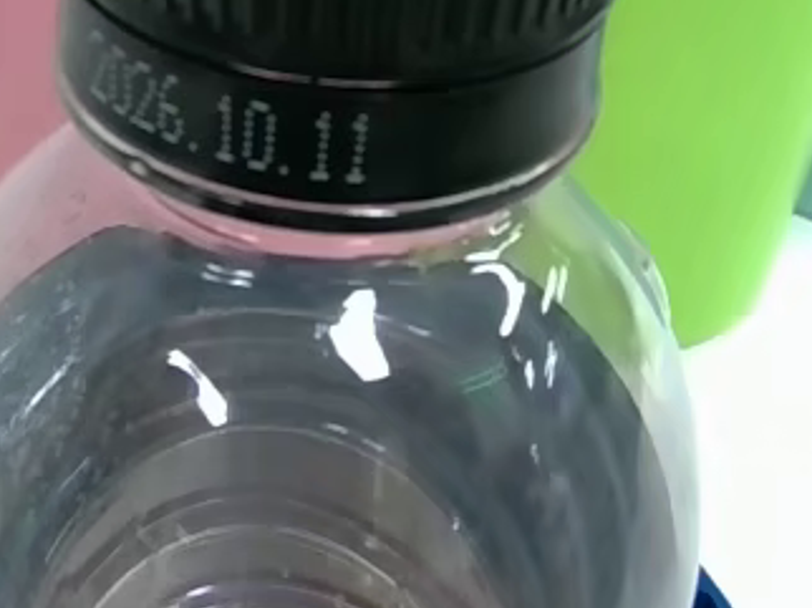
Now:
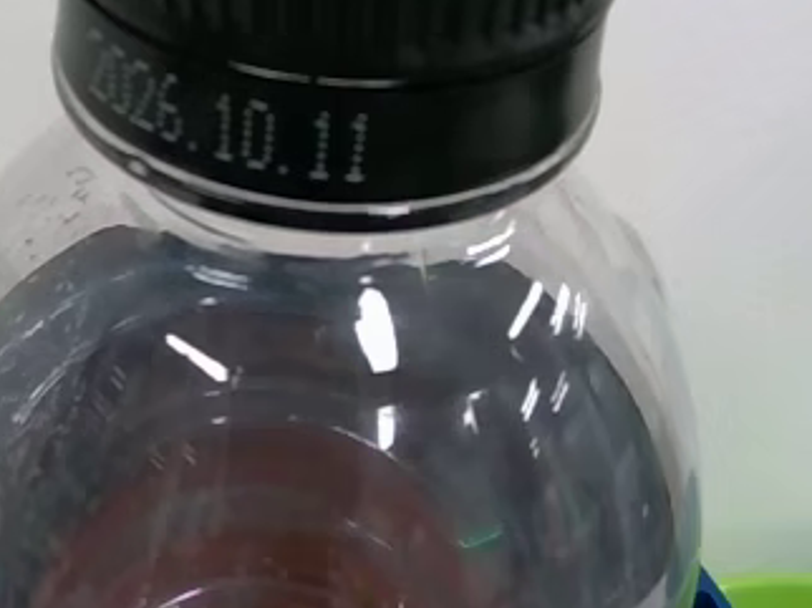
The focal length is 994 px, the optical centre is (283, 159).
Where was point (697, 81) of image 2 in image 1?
out of view
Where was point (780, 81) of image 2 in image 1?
out of view
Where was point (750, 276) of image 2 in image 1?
out of view
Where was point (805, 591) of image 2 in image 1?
out of view
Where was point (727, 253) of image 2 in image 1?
out of view
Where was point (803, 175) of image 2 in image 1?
out of view
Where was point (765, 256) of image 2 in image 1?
out of view
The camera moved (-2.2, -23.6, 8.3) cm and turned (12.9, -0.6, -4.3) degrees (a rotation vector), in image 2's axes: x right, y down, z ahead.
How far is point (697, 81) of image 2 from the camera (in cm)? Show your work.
Same point in image 1: out of view, so can't triangulate
Depth by eye ≈ 24.0 cm
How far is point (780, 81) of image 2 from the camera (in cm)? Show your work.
Same point in image 1: out of view, so can't triangulate
Depth by eye ≈ 24.8 cm
